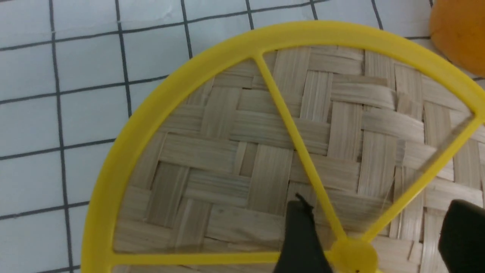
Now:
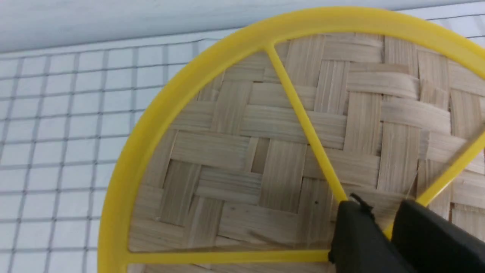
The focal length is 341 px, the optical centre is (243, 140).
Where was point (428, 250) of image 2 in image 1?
on the gripper
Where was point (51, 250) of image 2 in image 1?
out of view
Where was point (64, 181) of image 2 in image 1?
out of view
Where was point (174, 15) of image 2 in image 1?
out of view
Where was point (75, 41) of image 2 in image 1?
out of view
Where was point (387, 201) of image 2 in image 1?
moved
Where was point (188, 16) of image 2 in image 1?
out of view
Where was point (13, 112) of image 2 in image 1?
out of view
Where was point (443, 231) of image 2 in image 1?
on the gripper
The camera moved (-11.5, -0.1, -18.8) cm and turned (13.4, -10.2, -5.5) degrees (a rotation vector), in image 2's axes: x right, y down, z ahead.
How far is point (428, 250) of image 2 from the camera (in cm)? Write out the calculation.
Same point in image 1: it moves with the camera, so can't triangulate
Depth ≈ 9.2 cm
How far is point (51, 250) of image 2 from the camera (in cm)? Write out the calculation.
Same point in image 1: out of view, so can't triangulate
Depth ≈ 42.2 cm
